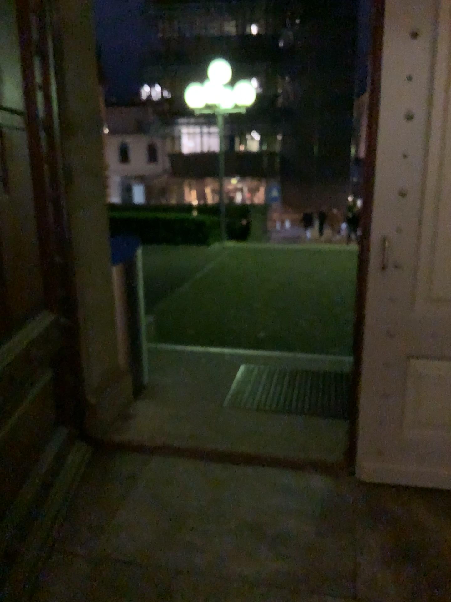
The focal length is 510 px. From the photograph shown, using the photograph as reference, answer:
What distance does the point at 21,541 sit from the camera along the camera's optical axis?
1961 millimetres

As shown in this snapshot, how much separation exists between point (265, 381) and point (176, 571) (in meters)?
1.76

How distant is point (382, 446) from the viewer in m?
2.44

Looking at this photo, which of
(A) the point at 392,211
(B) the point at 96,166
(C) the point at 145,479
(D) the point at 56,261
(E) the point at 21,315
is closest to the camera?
(E) the point at 21,315

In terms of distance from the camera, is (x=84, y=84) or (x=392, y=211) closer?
(x=392, y=211)

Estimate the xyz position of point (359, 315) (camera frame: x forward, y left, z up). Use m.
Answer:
(2.34, -0.62, -0.09)

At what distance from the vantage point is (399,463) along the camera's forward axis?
7.98 feet

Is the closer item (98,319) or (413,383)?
(413,383)

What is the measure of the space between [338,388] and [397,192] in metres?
1.68

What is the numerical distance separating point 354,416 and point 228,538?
2.69 feet

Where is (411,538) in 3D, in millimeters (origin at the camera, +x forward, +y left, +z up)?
(2100, -768, -1004)

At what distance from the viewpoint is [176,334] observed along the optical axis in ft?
15.2

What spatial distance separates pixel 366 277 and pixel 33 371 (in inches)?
57.6

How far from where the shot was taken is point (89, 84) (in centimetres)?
264

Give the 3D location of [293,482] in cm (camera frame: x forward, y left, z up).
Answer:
(246, -33, -91)

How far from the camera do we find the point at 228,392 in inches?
135

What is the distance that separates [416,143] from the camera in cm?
210

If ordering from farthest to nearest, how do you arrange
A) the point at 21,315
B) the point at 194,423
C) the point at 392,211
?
the point at 194,423
the point at 392,211
the point at 21,315

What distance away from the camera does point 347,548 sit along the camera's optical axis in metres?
2.05

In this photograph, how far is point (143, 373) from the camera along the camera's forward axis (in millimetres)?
3658

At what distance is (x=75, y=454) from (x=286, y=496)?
102 cm

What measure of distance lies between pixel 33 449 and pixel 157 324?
280 centimetres

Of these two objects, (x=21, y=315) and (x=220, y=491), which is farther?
(x=220, y=491)
